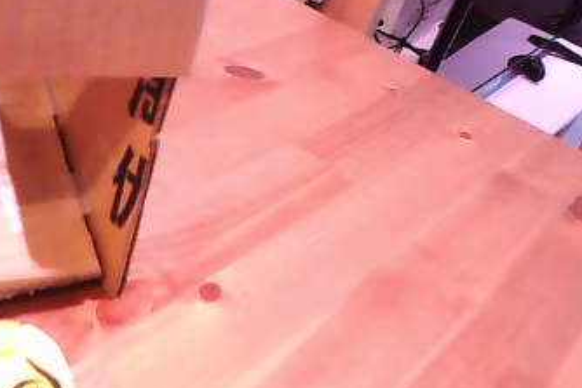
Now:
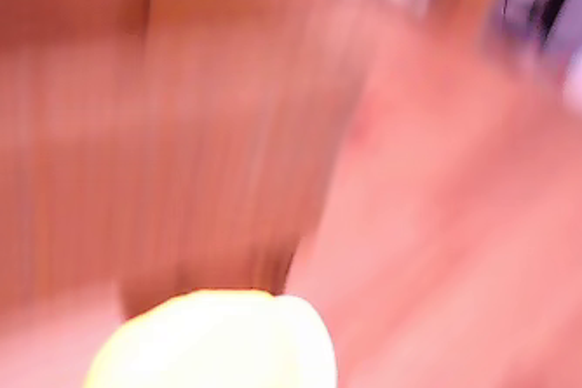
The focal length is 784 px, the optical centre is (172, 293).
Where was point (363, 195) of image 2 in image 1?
[254, 130]
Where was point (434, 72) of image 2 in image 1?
[326, 50]
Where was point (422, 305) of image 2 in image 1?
[302, 214]
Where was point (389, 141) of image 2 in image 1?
[281, 94]
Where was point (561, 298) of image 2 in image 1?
[428, 221]
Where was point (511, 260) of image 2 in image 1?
[385, 189]
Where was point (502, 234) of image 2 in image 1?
[378, 170]
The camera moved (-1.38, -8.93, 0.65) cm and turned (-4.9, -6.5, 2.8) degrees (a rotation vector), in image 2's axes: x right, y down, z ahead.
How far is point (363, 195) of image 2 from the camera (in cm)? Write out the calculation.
Same point in image 1: (254, 130)
Lens distortion: small
With the camera's turn undone = (254, 130) rotated by (4.9, 6.5, -2.8) degrees = (338, 49)
Parallax in y = 49 - 195 = -146 px
Pixels from centre = 49 - 293 = -244 px
Depth = (focal length * move down - pixels from centre * move ahead) / parallax = (784 * (-8.93) - (-244) * 0.65) / (-146) = (-7001.12 - (-158.6)) / (-146) = -6842.52 / (-146) = 46.9 cm
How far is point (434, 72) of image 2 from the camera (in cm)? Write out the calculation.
Same point in image 1: (326, 50)
Lens distortion: small
With the camera's turn undone = (326, 50) rotated by (4.9, 6.5, -2.8) degrees = (413, -44)
Parallax in y = -44 - 72 = -116 px
Pixels from centre = -44 - 293 = -337 px
Depth = (focal length * move down - pixels from centre * move ahead) / parallax = (784 * (-8.93) - (-337) * 0.65) / (-116) = (-7001.12 - (-219.05)) / (-116) = -6782.07 / (-116) = 58.5 cm
